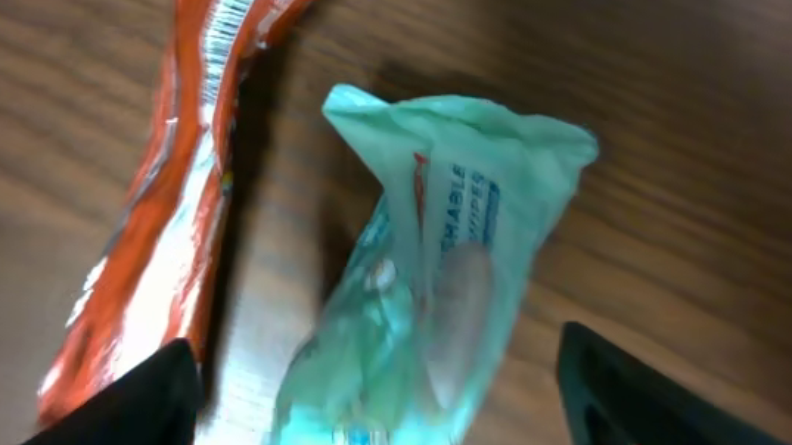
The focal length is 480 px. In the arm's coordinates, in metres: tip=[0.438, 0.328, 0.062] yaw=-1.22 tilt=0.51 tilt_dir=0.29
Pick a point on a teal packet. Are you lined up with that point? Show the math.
Teal packet: at (444, 261)
Where the gripper would land: (361, 342)
Offset right in the image ≈ 0.021 m
Offset up in the image ≈ 0.022 m
Image right, in the arm's axes = (cos(yaw), sin(yaw)) = (cos(-1.22), sin(-1.22)) = (0.344, -0.939)
Image up, in the arm's axes = (-sin(yaw), cos(yaw)) = (0.939, 0.344)
Move = offset right × image right + offset up × image up = 0.021 × (0.344, -0.939) + 0.022 × (0.939, 0.344) = (0.028, -0.012) m
Target = tip + move = (0.438, 0.328) + (0.028, -0.012) = (0.466, 0.316) m
Distance to move = √(0.028² + (-0.012)²) = 0.030 m
Lined up (within 0.02 m)? 0.030 ≥ 0.02, so no
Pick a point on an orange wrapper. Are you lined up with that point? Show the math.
Orange wrapper: at (195, 187)
Where the gripper would land: (361, 342)
Offset right in the image ≈ -0.045 m
Offset up in the image ≈ 0.041 m
Image right, in the arm's axes = (cos(yaw), sin(yaw)) = (cos(-1.22), sin(-1.22)) = (0.344, -0.939)
Image up, in the arm's axes = (-sin(yaw), cos(yaw)) = (0.939, 0.344)
Move = offset right × image right + offset up × image up = -0.045 × (0.344, -0.939) + 0.041 × (0.939, 0.344) = (0.023, 0.056) m
Target = tip + move = (0.438, 0.328) + (0.023, 0.056) = (0.461, 0.384) m
Distance to move = √(0.023² + 0.056²) = 0.061 m
Lined up (within 0.02 m)? 0.061 ≥ 0.02, so no
